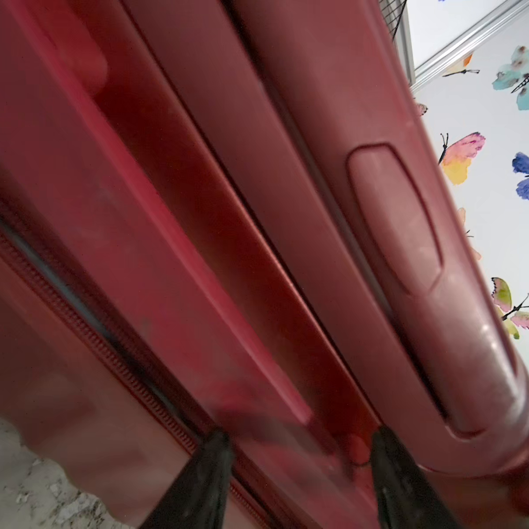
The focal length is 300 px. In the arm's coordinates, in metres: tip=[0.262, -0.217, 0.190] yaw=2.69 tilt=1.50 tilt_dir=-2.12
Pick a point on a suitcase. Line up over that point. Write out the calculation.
Suitcase: pixel (147, 219)
Spot straight below the gripper: (297, 437)
Error right in the image: about -0.075 m
Error up in the image: about 0.005 m
Image right, in the arm's axes = (cos(yaw), sin(yaw)) = (cos(2.69), sin(2.69)) = (-0.900, 0.436)
Image up, in the arm's axes = (-sin(yaw), cos(yaw)) = (-0.436, -0.900)
Move = error right * image right + error up * image up = -0.075 * (-0.900, 0.436) + 0.005 * (-0.436, -0.900) = (0.065, -0.037) m
Goal = tip + move = (0.262, -0.217) + (0.065, -0.037) = (0.327, -0.254) m
Distance to move = sqrt(0.065^2 + (-0.037)^2) = 0.075 m
Lined up before the move (within 0.02 m)? 0.075 >= 0.02, so no
